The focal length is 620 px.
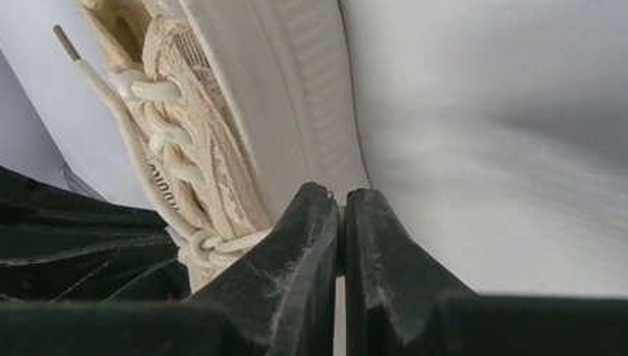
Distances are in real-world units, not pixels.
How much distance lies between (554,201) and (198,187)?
10.4 centimetres

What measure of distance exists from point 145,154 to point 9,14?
430 mm

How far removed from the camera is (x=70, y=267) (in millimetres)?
309

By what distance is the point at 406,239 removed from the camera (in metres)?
0.10

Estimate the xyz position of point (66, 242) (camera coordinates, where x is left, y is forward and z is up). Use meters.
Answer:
(0.116, 0.300, -0.030)

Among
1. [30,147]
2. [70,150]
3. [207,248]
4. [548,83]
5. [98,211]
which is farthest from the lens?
[30,147]

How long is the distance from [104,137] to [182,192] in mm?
346

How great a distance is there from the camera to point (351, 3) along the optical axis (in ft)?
0.55

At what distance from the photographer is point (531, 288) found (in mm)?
181

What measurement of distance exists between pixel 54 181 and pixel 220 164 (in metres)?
0.76

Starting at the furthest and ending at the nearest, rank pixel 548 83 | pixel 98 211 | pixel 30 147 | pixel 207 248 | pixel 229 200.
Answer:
pixel 30 147, pixel 98 211, pixel 207 248, pixel 229 200, pixel 548 83

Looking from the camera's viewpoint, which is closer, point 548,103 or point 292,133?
point 548,103

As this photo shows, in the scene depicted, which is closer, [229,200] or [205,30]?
[205,30]

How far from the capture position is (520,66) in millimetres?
135

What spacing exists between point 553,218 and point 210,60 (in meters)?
0.10

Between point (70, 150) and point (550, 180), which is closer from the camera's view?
point (550, 180)

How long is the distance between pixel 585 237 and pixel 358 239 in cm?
7.4

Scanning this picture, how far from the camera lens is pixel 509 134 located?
0.15 metres

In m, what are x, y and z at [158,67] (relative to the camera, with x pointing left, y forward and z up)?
(0.040, 0.160, 0.029)

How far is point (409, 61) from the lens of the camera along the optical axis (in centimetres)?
16.3

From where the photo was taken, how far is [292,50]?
0.503ft

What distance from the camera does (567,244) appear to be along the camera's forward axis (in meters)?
0.16

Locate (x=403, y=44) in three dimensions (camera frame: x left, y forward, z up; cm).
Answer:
(-2.4, 16.1, 3.6)
